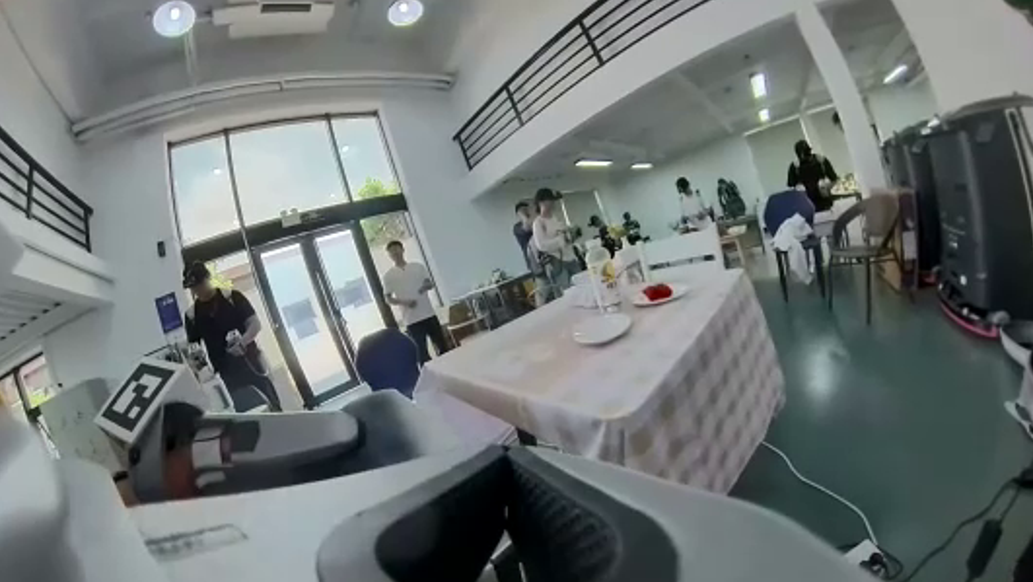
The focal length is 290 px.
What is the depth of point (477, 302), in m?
3.81
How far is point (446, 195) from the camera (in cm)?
480.2
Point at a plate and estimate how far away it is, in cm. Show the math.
Pixel: (598, 329)
Endpoints: (572, 336), (631, 321)
Size in pixels = √((631 - 572)² + (336 - 321)²) = 61 px
Real size ≈ 12.6 cm
Distance from the camera = focal length × real size / size in pixels = 290 × 12.6 / 61 = 59.9 cm
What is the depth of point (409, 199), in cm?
445.2
